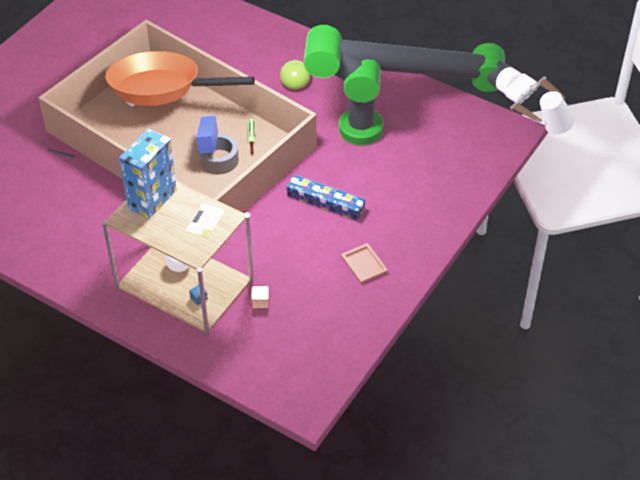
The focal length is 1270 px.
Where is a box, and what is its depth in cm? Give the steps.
Location: (326, 197)
Edges: (288, 184), (363, 210)
Apparent size = sqrt((363 - 288)^2 + (210 - 184)^2) = 79 px
True size ≈ 20.2 cm
Depth = focal length * true size / apparent size = 1270 * 20.2 / 79 = 324.7 cm
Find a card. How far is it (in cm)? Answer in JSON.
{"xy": [205, 220], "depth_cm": 283.9}
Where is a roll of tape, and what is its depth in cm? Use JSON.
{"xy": [222, 162], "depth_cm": 321.9}
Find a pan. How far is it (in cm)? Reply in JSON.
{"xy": [160, 78], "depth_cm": 337.1}
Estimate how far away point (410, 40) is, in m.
4.57
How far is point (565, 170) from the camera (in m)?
3.51
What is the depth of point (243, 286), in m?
3.00
